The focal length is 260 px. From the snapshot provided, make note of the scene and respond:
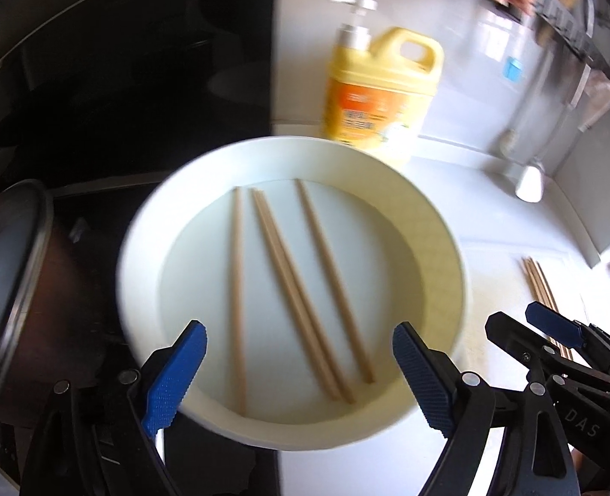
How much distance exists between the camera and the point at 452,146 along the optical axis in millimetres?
416

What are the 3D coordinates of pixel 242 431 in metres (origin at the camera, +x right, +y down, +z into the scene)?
(-0.036, 0.108, 0.125)

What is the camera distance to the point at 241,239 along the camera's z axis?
258mm

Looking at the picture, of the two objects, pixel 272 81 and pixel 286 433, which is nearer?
pixel 286 433

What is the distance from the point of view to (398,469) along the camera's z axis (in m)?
0.163

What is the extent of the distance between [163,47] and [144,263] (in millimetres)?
234

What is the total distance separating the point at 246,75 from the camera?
0.245 metres

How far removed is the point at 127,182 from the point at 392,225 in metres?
0.385

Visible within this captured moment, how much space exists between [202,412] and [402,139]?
37.6cm

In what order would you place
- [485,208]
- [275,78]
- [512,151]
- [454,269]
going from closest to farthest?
[454,269] → [275,78] → [485,208] → [512,151]

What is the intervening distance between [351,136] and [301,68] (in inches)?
5.04

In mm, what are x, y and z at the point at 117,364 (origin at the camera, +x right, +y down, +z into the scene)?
(-142, 88, 148)

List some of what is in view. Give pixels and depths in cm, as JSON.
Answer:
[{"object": "yellow detergent bottle", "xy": [377, 95], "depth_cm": 26.5}, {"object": "white basin", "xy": [441, 241], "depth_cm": 23.2}]

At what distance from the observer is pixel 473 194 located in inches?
15.52

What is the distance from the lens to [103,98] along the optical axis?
220 millimetres

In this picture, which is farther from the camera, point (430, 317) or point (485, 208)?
point (485, 208)

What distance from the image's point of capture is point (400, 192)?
26.9cm

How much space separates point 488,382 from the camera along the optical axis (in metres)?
0.202
